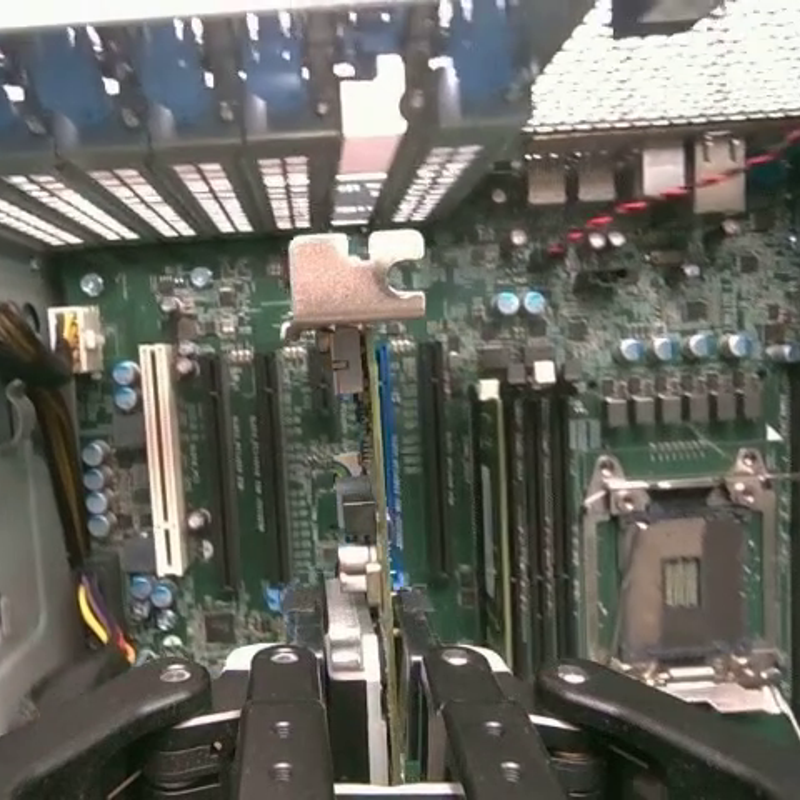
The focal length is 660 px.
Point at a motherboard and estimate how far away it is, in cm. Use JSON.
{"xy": [570, 437], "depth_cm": 25.4}
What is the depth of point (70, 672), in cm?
19.8
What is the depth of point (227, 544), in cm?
25.5
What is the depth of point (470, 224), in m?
0.248
